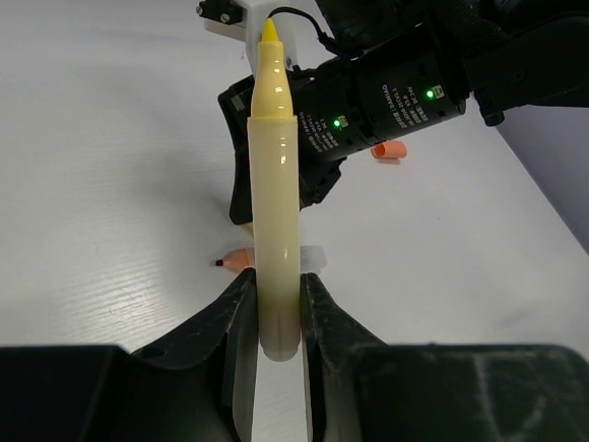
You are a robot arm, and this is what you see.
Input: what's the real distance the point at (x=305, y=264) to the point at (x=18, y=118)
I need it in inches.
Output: Straight-line distance, the point at (x=305, y=264) to the point at (x=18, y=118): 10.2 inches.
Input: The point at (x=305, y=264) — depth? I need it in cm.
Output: Relative to the camera, the point at (x=305, y=264) sits at a depth of 35.0 centimetres.
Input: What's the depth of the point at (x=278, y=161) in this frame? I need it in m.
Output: Looking through the camera, the point at (x=278, y=161) is about 0.111 metres away.
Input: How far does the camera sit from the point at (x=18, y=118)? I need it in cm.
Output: The depth of the point at (x=18, y=118) is 31.5 centimetres.
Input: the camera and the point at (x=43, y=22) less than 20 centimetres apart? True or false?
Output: false
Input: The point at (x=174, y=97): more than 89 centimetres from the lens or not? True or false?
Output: false
